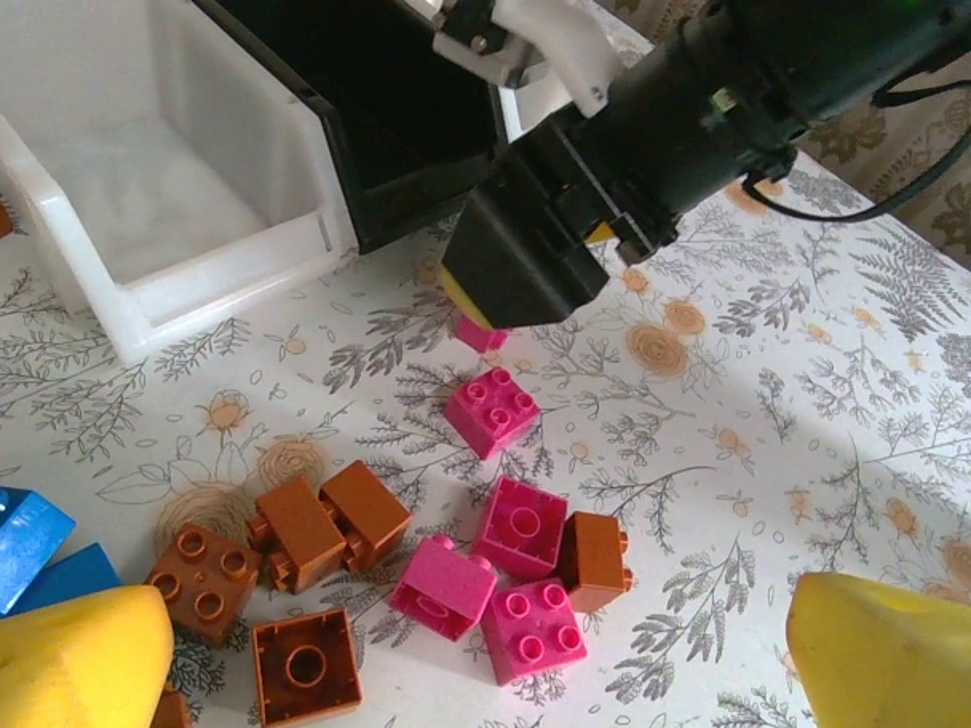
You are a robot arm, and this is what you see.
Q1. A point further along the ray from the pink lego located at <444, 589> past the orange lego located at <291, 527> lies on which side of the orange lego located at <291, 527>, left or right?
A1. left

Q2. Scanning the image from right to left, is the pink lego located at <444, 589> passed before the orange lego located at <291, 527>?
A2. yes

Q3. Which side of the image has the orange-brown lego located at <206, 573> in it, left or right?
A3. left

